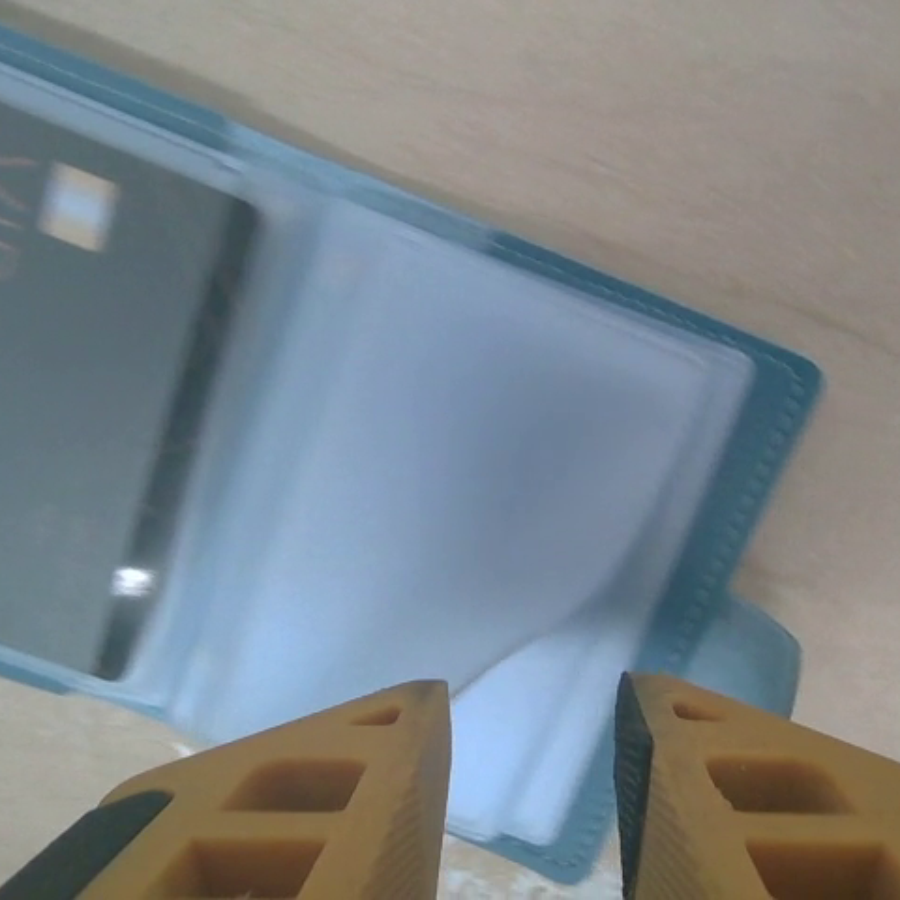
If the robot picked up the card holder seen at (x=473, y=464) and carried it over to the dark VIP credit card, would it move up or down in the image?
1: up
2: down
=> 1
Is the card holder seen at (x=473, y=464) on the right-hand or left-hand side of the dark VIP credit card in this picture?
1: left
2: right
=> 2
